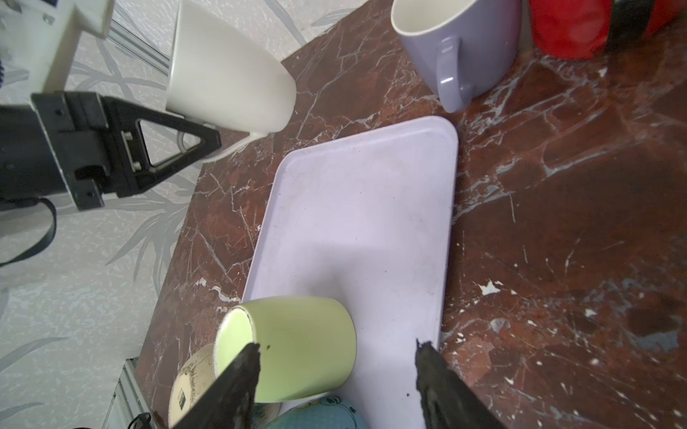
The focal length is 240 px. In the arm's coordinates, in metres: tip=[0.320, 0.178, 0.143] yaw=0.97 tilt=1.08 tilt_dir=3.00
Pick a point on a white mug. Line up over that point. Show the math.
White mug: pixel (226, 74)
Spot straight below the gripper: (441, 345)
Offset right in the picture ≈ -0.074 m
Offset up in the picture ≈ 0.179 m
Picture right, in the arm's axes = (cos(yaw), sin(yaw)) = (cos(0.97), sin(0.97)) = (0.565, 0.825)
Picture up, in the arm's axes = (-sin(yaw), cos(yaw)) = (-0.825, 0.565)
Move = offset right × picture right + offset up × picture up = -0.074 × (0.565, 0.825) + 0.179 × (-0.825, 0.565) = (-0.189, 0.040) m
Goal = tip + move = (0.320, 0.178) + (-0.189, 0.040) = (0.131, 0.218) m
Distance to move = √((-0.189)² + 0.040²) = 0.193 m
Lined up already (within 0.02 m)? 0.193 ≥ 0.02, so no
